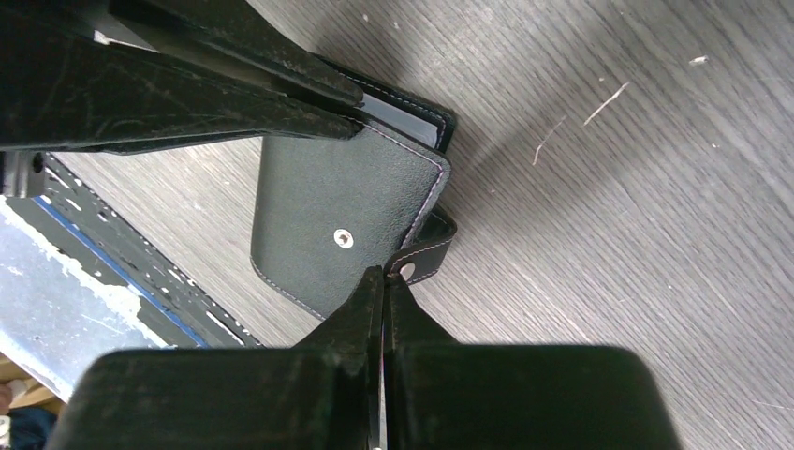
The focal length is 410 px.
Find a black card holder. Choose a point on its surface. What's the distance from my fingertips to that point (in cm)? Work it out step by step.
Where the fingertips would meet: pixel (383, 279), depth ≈ 14.9 cm
Black card holder: pixel (348, 216), depth ≈ 15.8 cm
Forward = object depth - fingertip depth = 15.8 - 14.9 = 0.9 cm
Right of the fingertips ≈ -1.4 cm
Down from the fingertips ≈ -2.4 cm
Straight-line distance = √(forward² + right² + down²) = √(0.9² + (-1.4)² + (-2.4)²) = 2.9 cm
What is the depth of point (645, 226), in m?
0.142
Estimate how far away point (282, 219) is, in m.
0.178
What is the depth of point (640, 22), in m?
0.112
